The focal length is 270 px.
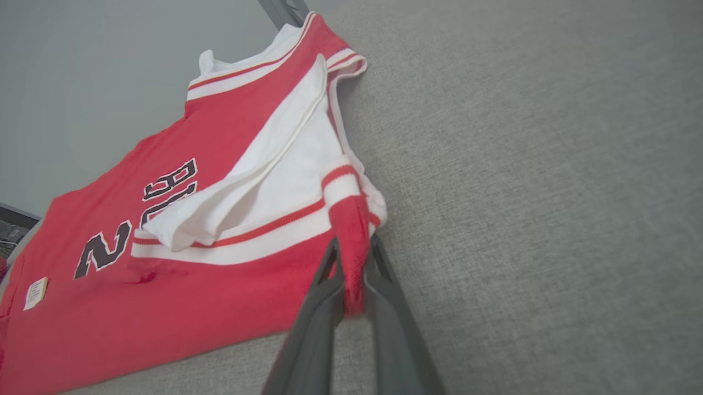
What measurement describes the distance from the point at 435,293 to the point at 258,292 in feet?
0.245

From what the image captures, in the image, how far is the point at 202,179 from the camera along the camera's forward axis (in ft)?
0.624

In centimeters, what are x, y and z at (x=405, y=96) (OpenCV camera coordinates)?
(2.8, -6.4, 14.0)

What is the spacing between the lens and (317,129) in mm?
126

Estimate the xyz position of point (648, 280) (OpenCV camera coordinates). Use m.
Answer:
(0.084, 0.017, 0.073)

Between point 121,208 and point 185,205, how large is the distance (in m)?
0.154

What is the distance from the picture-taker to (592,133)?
0.096m

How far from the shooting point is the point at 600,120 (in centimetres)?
9.7

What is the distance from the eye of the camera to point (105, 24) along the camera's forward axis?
0.459 metres

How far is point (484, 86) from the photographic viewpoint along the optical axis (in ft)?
0.401

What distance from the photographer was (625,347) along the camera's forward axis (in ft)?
0.229

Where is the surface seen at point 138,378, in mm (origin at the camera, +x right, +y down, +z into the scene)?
(-115, 86, 141)

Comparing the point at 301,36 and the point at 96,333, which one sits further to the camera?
the point at 301,36

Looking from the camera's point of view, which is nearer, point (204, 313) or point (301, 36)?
point (204, 313)

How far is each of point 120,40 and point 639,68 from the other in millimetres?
719

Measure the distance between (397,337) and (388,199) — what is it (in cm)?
6.5

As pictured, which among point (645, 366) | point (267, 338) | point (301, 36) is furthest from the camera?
point (301, 36)

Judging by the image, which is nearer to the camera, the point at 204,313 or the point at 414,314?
the point at 414,314

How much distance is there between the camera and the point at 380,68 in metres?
0.162

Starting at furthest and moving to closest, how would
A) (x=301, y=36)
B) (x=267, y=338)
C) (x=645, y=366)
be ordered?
1. (x=301, y=36)
2. (x=267, y=338)
3. (x=645, y=366)

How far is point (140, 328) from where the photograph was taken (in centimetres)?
14.6

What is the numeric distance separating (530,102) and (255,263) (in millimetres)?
138

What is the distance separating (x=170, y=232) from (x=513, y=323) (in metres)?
0.148
